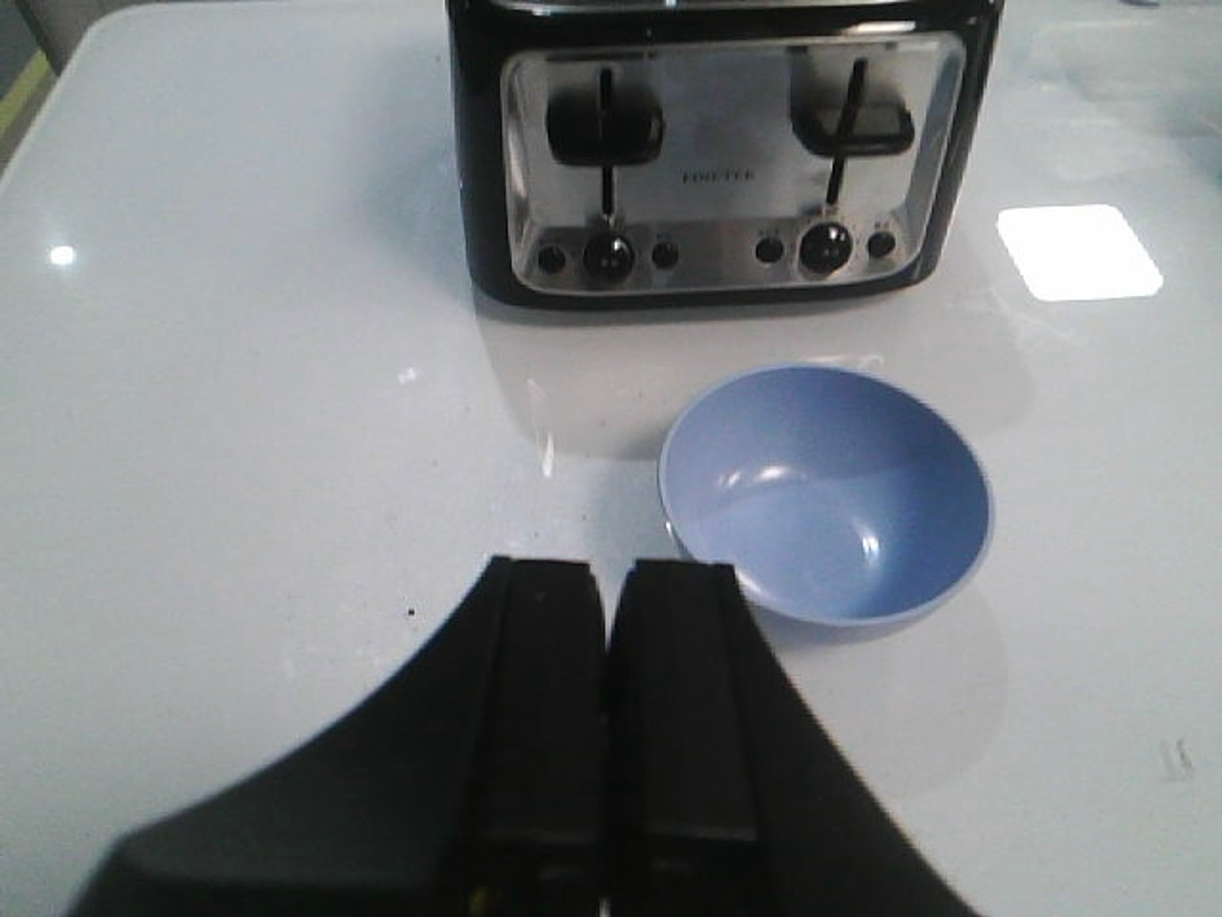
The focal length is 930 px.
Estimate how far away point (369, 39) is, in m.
0.746
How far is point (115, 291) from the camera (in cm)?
54.7
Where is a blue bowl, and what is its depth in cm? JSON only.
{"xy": [816, 478], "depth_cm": 44.2}
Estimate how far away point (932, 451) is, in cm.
41.2
